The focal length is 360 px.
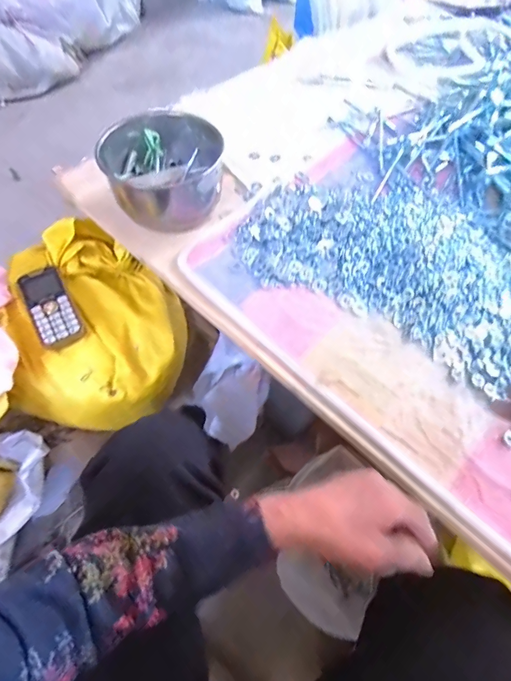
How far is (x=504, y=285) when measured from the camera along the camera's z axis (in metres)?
0.461

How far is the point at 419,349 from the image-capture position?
1.434 feet

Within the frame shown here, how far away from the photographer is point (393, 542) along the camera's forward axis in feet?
0.948

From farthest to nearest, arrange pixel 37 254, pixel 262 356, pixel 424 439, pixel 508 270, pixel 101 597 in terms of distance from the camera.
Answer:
pixel 37 254 > pixel 508 270 > pixel 262 356 > pixel 424 439 > pixel 101 597

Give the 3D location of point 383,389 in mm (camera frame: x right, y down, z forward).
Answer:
(145, 55, 409)

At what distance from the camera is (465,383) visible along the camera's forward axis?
414 millimetres

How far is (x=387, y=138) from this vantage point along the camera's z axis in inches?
24.83

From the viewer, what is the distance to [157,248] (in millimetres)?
518

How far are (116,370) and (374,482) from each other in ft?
1.201

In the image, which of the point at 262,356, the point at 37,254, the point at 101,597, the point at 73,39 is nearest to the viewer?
the point at 101,597

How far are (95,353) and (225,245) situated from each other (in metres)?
0.233

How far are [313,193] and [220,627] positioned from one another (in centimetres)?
73.4

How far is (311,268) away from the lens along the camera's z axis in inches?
18.87

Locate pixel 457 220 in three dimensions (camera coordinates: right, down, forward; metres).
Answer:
(0.276, -0.164, 0.495)

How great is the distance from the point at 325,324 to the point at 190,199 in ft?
0.828

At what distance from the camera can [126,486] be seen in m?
0.387

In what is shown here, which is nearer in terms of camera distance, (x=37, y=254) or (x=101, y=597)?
(x=101, y=597)

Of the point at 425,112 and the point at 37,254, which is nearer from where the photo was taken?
the point at 37,254

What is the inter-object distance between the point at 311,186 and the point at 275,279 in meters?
0.195

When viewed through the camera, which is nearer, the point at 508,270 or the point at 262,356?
the point at 262,356

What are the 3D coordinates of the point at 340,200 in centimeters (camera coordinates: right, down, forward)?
(12.8, -21.0, 54.6)

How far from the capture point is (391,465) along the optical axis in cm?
36.7

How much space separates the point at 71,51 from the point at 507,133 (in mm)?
2026
